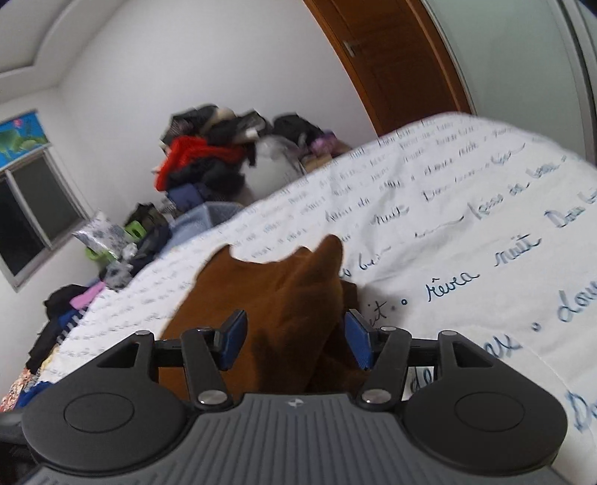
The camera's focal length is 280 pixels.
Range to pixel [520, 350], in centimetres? about 10.8 cm
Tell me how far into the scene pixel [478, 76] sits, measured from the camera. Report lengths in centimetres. about 77.6 cm
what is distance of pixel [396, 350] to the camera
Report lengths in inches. about 3.1 in
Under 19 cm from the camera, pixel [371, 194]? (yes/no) no
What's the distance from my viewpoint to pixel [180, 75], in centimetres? about 196.9 cm
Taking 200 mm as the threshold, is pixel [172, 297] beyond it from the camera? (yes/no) yes
